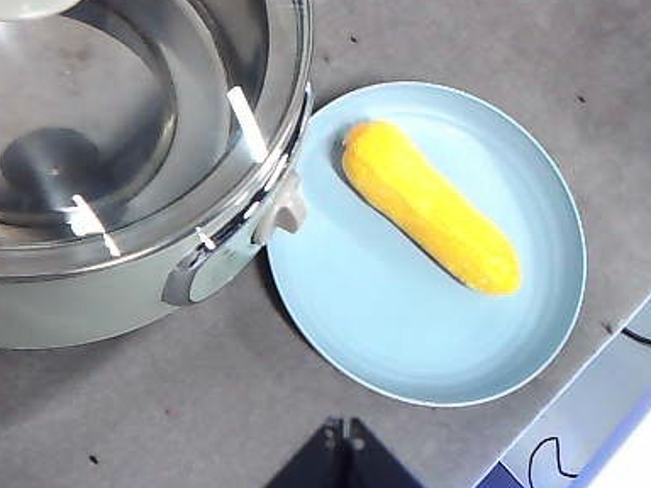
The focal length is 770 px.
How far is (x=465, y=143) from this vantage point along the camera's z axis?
491 millimetres

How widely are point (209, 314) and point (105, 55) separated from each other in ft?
0.473

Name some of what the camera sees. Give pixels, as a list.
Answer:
- domed glass lid [95,85]

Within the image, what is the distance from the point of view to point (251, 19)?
371mm

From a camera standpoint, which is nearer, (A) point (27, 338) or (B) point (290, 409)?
(A) point (27, 338)

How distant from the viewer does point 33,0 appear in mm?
278

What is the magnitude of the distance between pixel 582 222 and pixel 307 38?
247mm

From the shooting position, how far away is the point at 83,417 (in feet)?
1.300

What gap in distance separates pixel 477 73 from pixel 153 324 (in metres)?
0.269

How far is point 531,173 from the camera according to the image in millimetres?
485

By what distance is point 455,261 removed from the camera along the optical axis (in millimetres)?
444

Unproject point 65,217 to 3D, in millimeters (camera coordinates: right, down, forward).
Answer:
(-107, -11, 321)

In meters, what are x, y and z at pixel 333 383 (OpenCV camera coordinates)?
(0.004, 0.079, 0.430)

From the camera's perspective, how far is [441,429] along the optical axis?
0.435m

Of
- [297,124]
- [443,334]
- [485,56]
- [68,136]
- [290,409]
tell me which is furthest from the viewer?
[485,56]

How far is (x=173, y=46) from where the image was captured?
0.427 meters

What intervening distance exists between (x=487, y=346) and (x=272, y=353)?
5.03 inches

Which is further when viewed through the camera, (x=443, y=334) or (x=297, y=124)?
(x=443, y=334)
